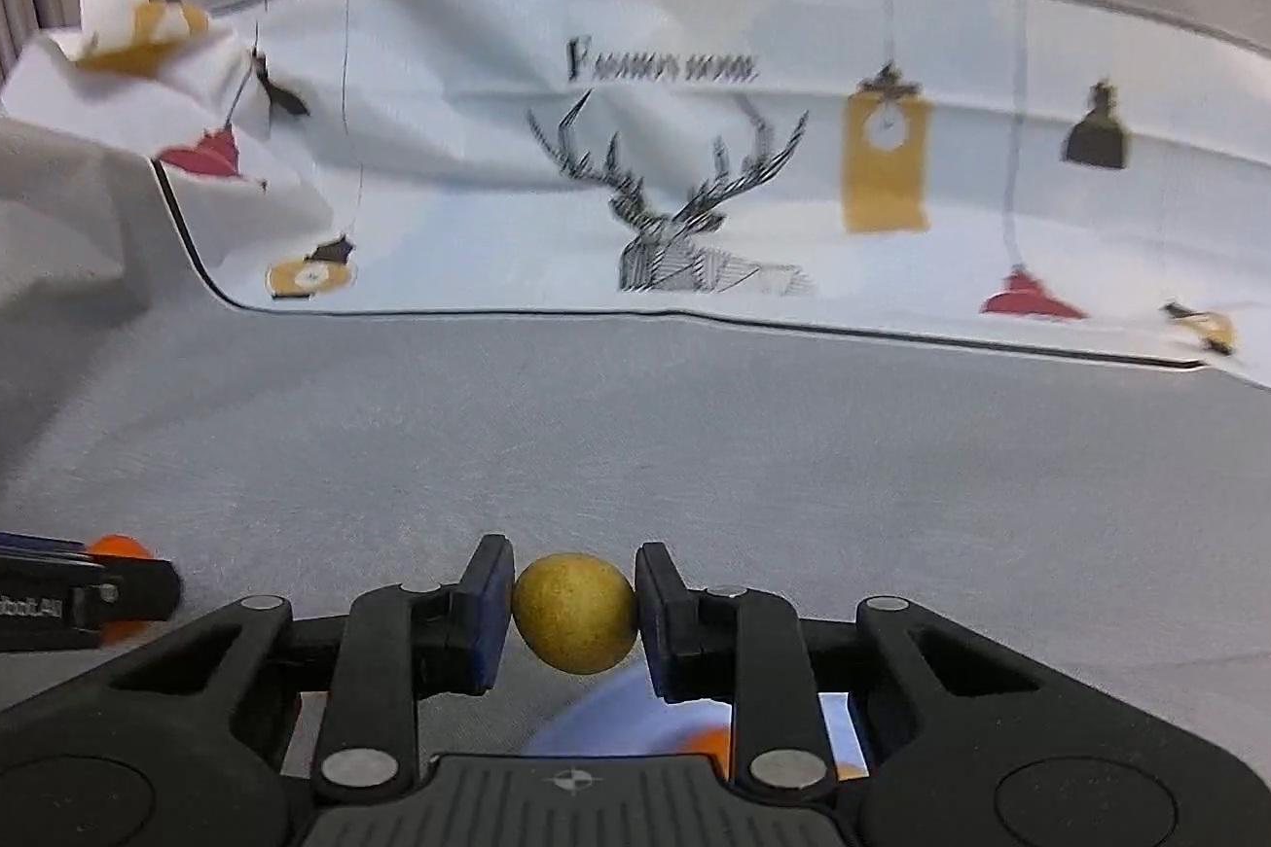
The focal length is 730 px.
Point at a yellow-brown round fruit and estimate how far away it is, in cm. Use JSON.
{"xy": [574, 606], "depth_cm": 12.3}
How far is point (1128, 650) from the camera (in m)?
0.228
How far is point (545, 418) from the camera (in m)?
0.361
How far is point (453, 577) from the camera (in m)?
0.292
